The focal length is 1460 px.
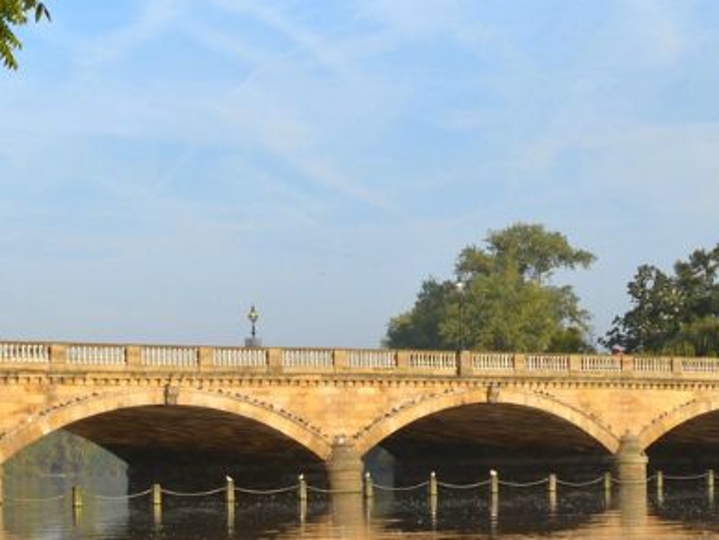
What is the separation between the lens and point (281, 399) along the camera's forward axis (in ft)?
172

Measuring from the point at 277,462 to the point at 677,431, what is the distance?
21.8m

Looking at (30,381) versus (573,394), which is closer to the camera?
(30,381)

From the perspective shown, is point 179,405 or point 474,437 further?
point 474,437

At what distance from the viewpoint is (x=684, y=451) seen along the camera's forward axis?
76.3 meters

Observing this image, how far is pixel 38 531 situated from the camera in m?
41.8

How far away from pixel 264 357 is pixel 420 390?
23.5ft

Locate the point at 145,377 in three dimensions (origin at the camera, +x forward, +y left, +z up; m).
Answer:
(48.70, 7.19, -3.63)

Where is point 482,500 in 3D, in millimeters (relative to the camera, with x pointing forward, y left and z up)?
(57464, -4847, -9119)

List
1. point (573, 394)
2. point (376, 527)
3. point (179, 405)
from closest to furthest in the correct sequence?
point (376, 527)
point (179, 405)
point (573, 394)

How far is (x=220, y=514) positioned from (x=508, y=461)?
2522 cm

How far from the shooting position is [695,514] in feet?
151

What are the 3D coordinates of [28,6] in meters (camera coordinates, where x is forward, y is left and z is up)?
(11.22, 2.55, 2.03)

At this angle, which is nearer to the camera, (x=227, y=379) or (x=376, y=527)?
(x=376, y=527)

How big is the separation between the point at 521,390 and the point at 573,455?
8.81m

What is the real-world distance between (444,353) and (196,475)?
12939 millimetres

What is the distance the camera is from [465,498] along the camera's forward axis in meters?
59.2

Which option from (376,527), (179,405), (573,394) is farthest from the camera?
(573,394)

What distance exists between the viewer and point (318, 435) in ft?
176

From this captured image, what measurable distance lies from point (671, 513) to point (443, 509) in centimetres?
852

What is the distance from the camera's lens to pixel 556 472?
221 ft

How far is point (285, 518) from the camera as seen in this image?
148 feet

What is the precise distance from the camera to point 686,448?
7588 cm
